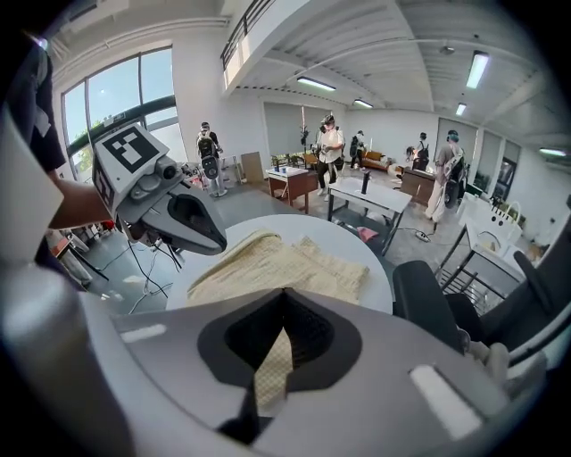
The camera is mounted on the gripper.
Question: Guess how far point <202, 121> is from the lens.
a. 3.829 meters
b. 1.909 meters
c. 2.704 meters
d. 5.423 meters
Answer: c

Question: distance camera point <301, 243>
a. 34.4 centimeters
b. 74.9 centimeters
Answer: a

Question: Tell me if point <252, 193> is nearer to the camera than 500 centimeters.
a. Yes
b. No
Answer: a

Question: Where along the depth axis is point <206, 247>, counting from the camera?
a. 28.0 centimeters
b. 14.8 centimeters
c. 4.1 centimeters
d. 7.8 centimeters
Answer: b

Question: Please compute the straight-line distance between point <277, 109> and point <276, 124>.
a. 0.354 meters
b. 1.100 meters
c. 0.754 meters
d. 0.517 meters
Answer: d

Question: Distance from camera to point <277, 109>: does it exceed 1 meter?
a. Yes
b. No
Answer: a

